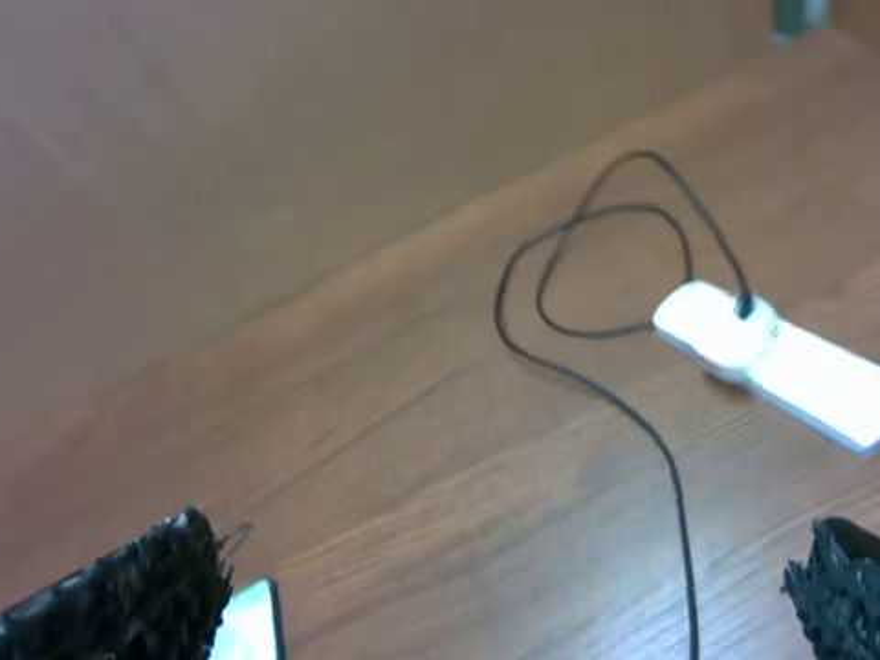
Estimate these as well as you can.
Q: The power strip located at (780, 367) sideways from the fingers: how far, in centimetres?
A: 20.5 cm right
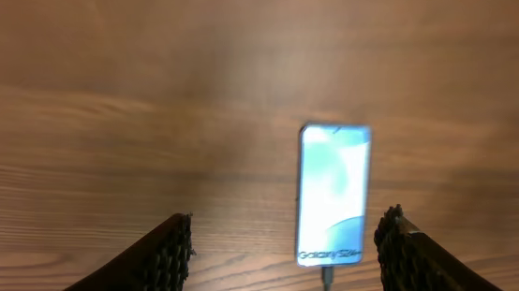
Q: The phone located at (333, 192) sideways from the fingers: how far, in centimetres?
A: 6.3 cm right
